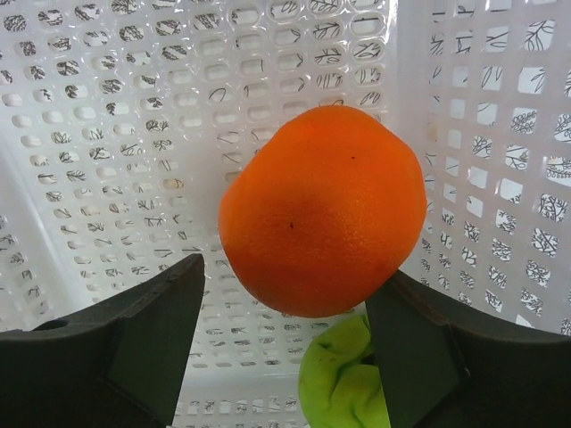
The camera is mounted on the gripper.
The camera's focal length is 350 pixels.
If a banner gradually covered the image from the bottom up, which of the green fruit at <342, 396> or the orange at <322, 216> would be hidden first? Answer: the green fruit
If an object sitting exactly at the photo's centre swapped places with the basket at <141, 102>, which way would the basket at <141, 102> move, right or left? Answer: right
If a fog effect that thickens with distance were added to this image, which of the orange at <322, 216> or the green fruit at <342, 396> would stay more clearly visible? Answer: the orange
